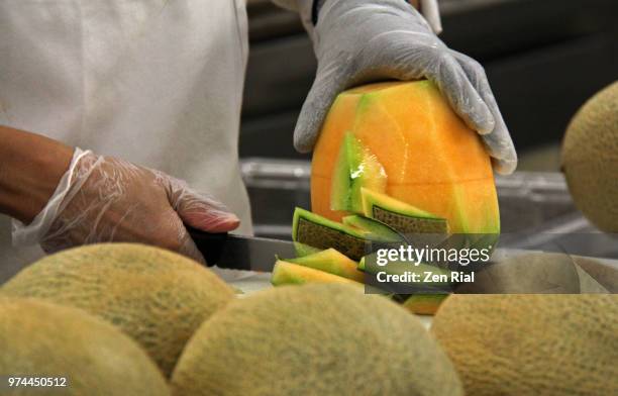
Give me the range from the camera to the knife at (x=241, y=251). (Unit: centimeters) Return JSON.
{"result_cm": 104.1}
